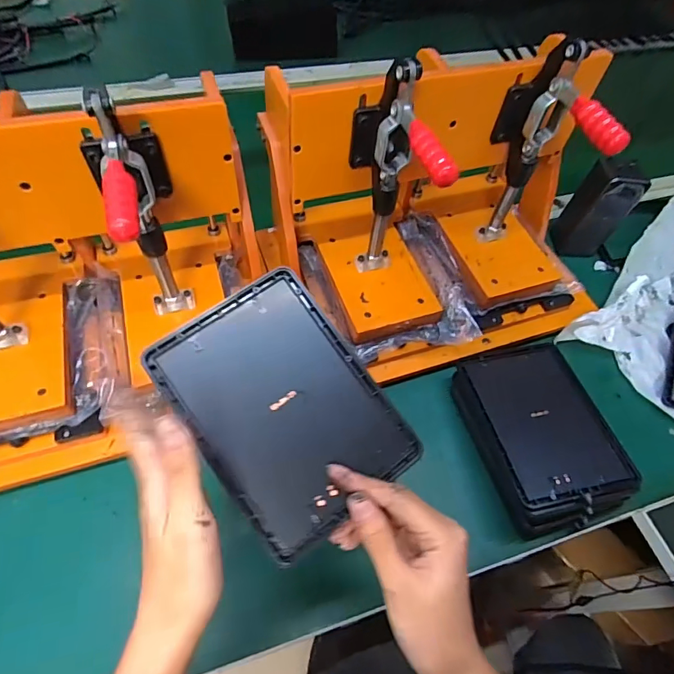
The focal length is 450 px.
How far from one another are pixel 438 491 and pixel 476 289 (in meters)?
0.23

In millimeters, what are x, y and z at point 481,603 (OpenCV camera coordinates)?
(328, 604, 1018)

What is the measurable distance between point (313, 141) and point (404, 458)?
28.6cm

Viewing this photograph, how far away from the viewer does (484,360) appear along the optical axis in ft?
1.61

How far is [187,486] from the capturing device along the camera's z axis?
0.756 ft

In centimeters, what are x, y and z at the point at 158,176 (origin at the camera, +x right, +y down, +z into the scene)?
(-14.8, -13.3, 37.1)

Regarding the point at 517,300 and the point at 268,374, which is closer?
the point at 268,374

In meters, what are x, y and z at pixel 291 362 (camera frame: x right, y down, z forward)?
(-0.031, 0.018, 0.308)

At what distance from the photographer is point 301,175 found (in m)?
0.43

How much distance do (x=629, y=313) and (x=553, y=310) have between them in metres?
0.09

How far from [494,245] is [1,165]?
1.635ft

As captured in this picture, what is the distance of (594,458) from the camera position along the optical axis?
426 millimetres

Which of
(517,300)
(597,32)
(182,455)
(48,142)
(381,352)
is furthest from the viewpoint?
(597,32)

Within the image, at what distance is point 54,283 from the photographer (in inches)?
18.66

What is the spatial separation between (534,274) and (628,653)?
3.091 feet

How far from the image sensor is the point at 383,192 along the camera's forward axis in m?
0.43

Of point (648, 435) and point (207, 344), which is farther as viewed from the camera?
point (648, 435)

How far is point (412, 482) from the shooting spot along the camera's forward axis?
491mm

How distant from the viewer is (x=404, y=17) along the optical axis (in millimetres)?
1009

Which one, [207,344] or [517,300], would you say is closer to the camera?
[207,344]

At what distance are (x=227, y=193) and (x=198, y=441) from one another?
242 millimetres

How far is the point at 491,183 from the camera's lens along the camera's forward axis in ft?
2.02

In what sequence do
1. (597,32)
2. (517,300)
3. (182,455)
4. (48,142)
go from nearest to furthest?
(182,455)
(48,142)
(517,300)
(597,32)
